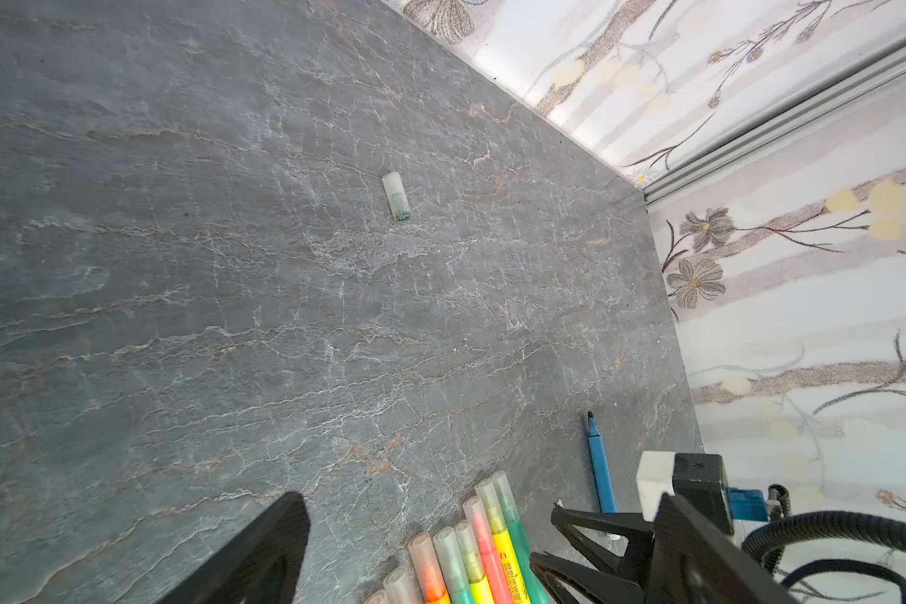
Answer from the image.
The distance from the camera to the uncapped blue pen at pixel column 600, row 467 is 379 millimetres.
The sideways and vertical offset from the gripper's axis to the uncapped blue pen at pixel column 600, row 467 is 130 millimetres to the right and 224 millimetres down.
